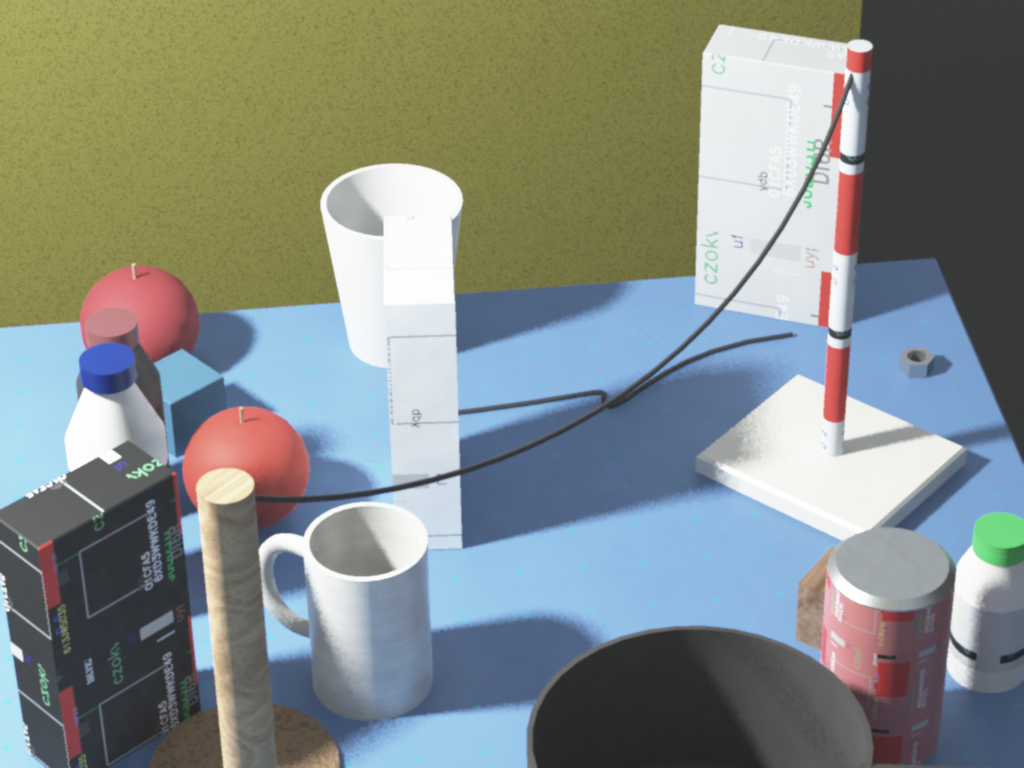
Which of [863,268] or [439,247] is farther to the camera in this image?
[863,268]

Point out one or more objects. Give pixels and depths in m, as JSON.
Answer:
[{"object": "box", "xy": [99, 610], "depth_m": 1.445}]

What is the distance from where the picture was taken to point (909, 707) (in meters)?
1.46

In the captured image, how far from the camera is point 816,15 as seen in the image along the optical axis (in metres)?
2.11

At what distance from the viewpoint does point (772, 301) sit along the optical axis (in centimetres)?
183.0

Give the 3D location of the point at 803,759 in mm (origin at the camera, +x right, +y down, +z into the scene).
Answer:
(151, 195, 1461)

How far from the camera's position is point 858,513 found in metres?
1.65

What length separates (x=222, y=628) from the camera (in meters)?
1.26

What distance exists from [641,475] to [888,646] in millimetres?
304

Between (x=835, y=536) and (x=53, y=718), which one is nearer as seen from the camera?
(x=53, y=718)

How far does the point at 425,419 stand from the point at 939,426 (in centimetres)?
34.7

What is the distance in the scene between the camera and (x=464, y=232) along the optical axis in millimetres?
2182

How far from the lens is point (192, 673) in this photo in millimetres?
1520

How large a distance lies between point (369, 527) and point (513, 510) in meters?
0.17

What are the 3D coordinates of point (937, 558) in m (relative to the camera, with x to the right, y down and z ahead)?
(0.219, 0.090, 1.447)

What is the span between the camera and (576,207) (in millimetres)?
2181

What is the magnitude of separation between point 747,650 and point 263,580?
0.28 metres

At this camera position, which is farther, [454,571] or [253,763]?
[454,571]
